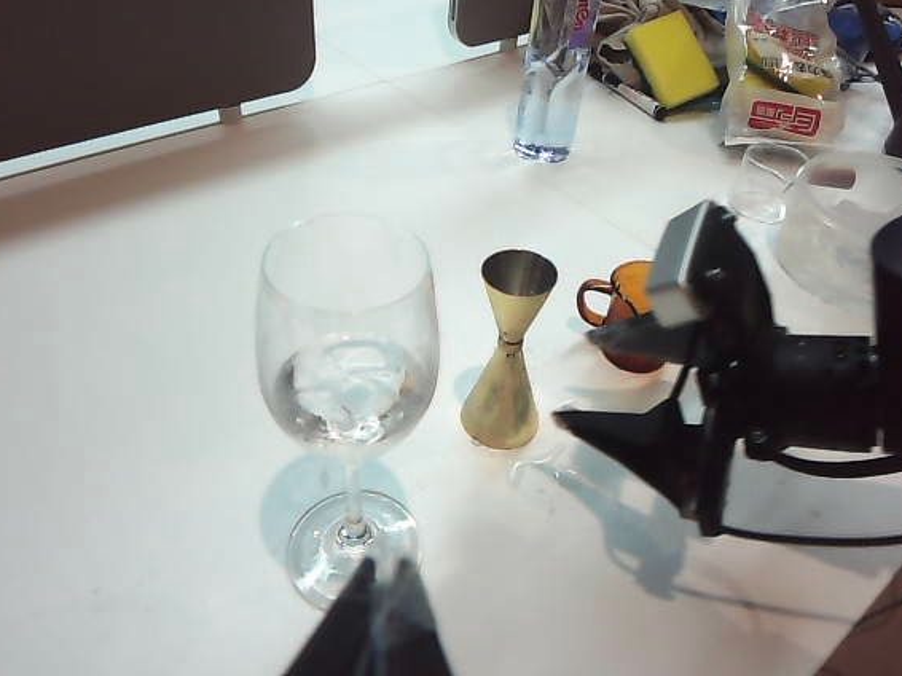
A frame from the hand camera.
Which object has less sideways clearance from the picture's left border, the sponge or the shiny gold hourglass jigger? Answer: The shiny gold hourglass jigger
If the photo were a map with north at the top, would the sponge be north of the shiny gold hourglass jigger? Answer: Yes
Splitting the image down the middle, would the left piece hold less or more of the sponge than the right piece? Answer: Less
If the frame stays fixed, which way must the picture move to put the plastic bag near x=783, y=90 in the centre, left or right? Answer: Left
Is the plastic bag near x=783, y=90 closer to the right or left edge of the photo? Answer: Right
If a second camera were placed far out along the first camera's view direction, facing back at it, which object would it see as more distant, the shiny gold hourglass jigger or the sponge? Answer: The shiny gold hourglass jigger
